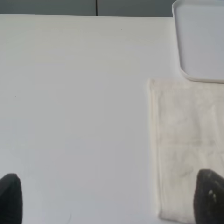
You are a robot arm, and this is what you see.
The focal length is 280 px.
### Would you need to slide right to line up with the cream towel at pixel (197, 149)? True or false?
True.

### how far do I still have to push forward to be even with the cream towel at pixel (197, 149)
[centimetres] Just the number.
26.5

